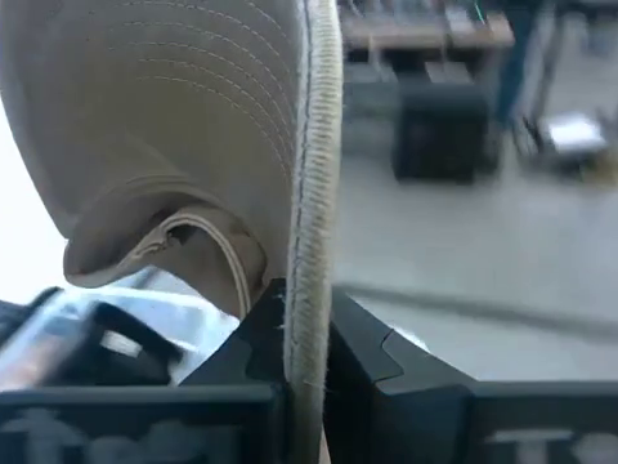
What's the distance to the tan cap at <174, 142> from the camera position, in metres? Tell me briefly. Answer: The distance between the lens and the tan cap at <174, 142> is 0.160 metres.
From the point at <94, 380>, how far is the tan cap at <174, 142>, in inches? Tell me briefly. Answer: The point at <94, 380> and the tan cap at <174, 142> are 13.6 inches apart.
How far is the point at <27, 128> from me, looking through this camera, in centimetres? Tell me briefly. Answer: The estimated depth of the point at <27, 128> from the camera is 15.4 centimetres.
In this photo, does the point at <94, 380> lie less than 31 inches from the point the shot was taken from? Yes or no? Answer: Yes
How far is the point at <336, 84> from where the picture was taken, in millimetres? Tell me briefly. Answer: The point at <336, 84> has a depth from the camera of 73 millimetres.
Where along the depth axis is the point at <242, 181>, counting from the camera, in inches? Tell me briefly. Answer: The z-distance from the camera to the point at <242, 181> is 6.0 inches.
